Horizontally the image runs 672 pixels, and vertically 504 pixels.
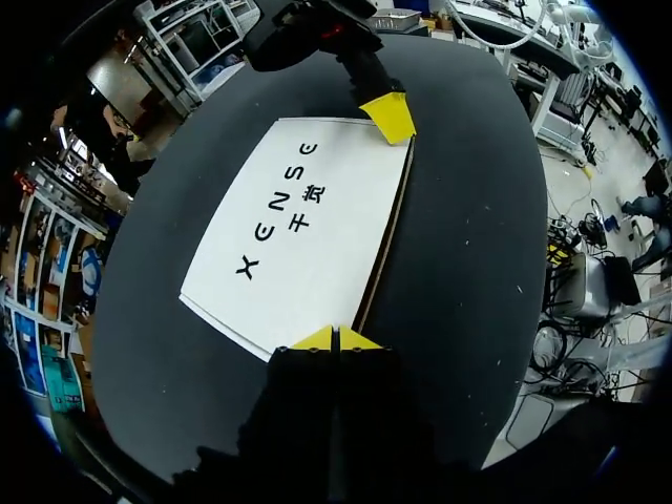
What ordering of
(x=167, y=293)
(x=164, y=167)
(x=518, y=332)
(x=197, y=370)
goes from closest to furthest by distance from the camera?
(x=518, y=332), (x=197, y=370), (x=167, y=293), (x=164, y=167)

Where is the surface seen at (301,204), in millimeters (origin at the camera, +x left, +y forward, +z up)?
(24, 146, 29)

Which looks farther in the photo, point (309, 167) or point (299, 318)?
point (309, 167)

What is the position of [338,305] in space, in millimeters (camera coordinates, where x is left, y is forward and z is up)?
(0, 119, -32)

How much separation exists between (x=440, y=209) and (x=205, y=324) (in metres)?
0.23

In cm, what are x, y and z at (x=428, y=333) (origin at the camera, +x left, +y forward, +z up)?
(-6.2, 13.4, -5.9)

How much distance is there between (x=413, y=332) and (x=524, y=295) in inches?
3.75

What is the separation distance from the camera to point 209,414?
14.0 centimetres

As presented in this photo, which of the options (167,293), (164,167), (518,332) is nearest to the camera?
(518,332)

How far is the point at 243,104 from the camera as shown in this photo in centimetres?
31.2

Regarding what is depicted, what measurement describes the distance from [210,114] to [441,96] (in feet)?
1.39

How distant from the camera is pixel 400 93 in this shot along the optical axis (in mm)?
124

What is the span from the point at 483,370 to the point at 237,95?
55.3cm

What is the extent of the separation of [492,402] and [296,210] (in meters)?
0.20

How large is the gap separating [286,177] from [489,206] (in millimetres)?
168

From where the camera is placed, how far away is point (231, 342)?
16.3cm

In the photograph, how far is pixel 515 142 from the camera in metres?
0.17

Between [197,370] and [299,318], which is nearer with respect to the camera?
[299,318]

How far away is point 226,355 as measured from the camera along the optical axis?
160mm

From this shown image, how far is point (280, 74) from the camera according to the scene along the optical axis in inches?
13.02

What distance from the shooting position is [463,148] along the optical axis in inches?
7.02

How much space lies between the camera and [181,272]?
0.20 m

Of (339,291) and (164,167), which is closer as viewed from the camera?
(339,291)
